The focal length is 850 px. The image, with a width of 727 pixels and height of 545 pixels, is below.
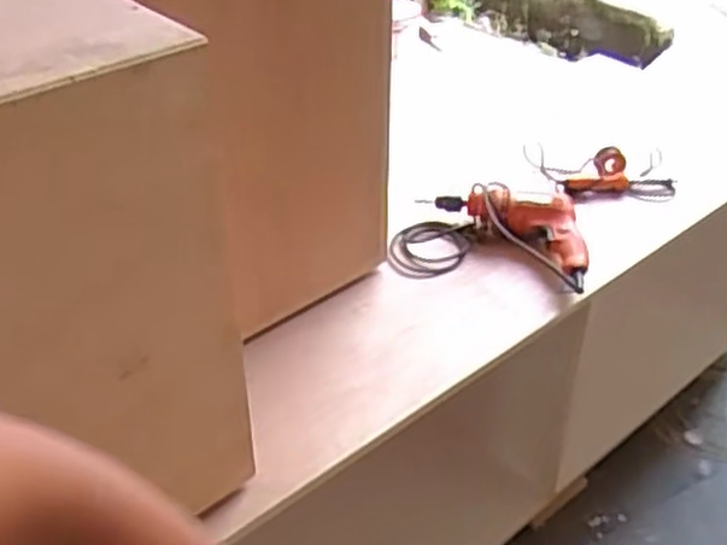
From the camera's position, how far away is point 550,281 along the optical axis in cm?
128.6

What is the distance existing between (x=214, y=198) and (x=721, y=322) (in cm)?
158.7

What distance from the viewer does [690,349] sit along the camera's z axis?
6.344ft

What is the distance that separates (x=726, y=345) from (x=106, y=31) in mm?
1780

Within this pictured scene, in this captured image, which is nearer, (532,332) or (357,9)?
(357,9)

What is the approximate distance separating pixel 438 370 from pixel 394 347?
79mm

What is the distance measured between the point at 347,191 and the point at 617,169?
0.613 meters

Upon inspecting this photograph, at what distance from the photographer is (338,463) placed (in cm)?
101.8

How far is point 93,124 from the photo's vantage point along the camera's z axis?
62.4cm

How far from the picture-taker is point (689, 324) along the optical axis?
6.198ft

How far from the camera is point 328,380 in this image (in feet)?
3.730

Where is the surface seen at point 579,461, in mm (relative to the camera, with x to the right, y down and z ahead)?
(420, 368, 1631)

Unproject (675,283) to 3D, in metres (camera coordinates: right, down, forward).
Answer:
(0.592, 0.022, 1.578)

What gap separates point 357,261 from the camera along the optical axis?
131.4cm

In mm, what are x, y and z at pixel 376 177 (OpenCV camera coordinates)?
(20, -144, 1286)

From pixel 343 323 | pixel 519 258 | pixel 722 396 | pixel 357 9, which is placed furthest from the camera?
pixel 722 396

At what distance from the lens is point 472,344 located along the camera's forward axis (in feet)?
3.882

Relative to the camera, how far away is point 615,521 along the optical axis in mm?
1641

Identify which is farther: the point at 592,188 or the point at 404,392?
the point at 592,188

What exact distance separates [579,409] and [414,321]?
0.539 metres

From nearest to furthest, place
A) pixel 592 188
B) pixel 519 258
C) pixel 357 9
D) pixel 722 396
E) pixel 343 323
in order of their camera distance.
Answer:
pixel 357 9, pixel 343 323, pixel 519 258, pixel 592 188, pixel 722 396

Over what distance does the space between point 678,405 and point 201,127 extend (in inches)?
61.05
